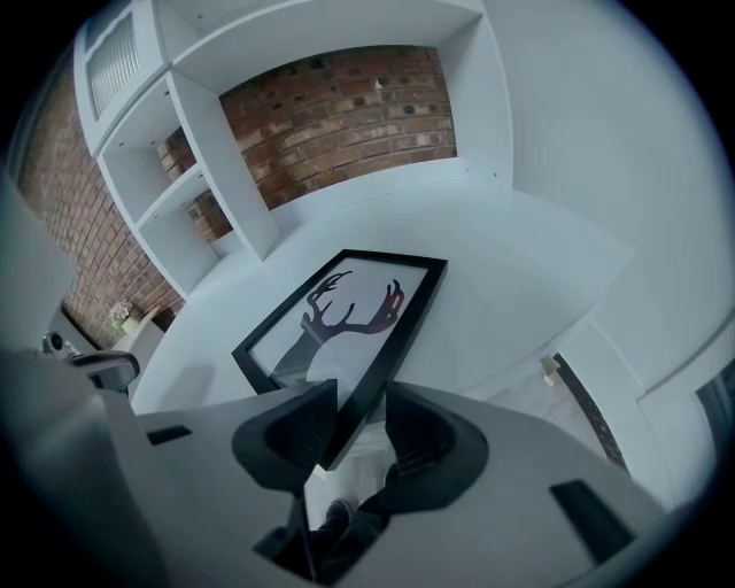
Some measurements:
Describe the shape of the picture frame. It is a flat rectangle with an open border around the picture.
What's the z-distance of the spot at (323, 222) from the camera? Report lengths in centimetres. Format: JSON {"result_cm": 45.2}
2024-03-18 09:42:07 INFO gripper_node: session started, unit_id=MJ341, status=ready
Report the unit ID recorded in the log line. MJ341
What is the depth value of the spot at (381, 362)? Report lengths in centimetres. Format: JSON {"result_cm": 12.4}
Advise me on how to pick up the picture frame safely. Grip it firmly by its black border and keep it level, without pressing on the front panel.
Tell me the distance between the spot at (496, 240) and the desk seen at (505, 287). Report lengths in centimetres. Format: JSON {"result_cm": 10.1}
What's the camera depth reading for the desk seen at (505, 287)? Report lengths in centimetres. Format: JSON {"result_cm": 14.7}
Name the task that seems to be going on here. Picking up or placing a framed picture
